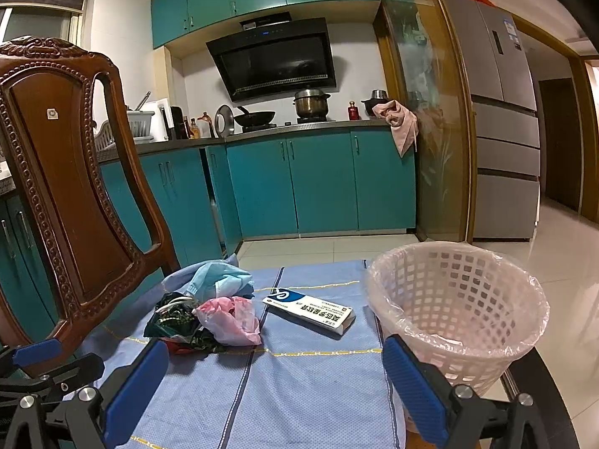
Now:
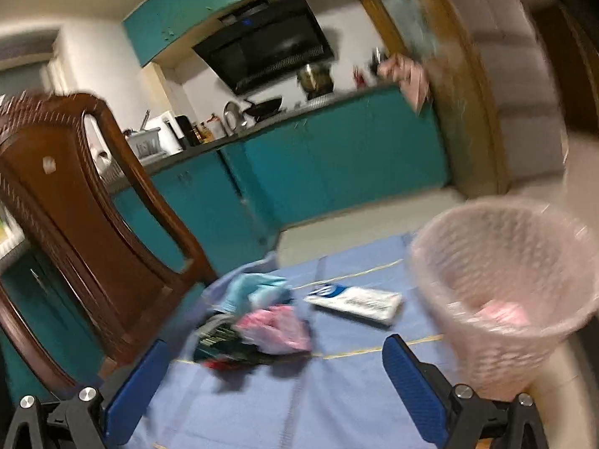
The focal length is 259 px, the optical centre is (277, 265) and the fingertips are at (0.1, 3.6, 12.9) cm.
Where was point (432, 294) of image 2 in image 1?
[384, 310]
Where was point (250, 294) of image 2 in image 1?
[215, 281]
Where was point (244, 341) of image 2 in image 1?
[200, 327]
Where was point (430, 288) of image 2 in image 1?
[383, 305]
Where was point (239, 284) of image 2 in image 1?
[206, 270]
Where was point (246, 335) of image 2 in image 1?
[205, 319]
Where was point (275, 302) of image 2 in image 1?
[237, 294]
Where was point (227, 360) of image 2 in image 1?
[181, 342]
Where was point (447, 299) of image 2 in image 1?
[398, 316]
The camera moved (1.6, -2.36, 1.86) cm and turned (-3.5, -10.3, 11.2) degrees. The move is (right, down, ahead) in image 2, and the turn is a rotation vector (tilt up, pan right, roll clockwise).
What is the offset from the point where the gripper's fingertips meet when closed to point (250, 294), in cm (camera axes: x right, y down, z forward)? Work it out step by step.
Match in image 1: (215, 281)
Lens distortion: small
Corrected for the turn = (215, 281) rotated by (3.5, 10.3, -11.2) degrees = (265, 272)
Shift in y = 272 − 294 = -22 px
Pixels from centre = 272 − 265 = 7 px
Depth = (focal length × move down − pixels from centre × move ahead) / shift = (259 × (-2.36) − 7 × 1.86) / (-22) = (-611.24 − 13.02) / (-22) = -624.26 / (-22) = 28.4 cm
Right of the camera = (x − centre x) × depth / focal length = (250 − 277) × 28.4 / 259 = -3.0 cm
Down from the camera = (y − centre y) × depth / focal length = (294 − 265) × 28.4 / 259 = 3.2 cm
Offset = (right, down, depth) − fingertips = (-3.0, 3.2, 28.4) − (0.1, 3.6, 12.9) = (-3.1, -0.4, 15.5) cm
Between the fingers? no
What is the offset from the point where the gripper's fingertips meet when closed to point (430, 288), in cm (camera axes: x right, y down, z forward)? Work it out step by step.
Match in image 1: (383, 305)
Lens distortion: too large to triangulate
Estimated depth ≈ 22.7 cm
Right of the camera ≈ 15.5 cm
Down from the camera ≈ 2.4 cm
Offset = (right, down, depth) − fingertips = (15.5, 2.4, 22.7) − (0.1, 3.6, 12.9) = (15.4, -1.2, 9.8) cm
Between the fingers? no
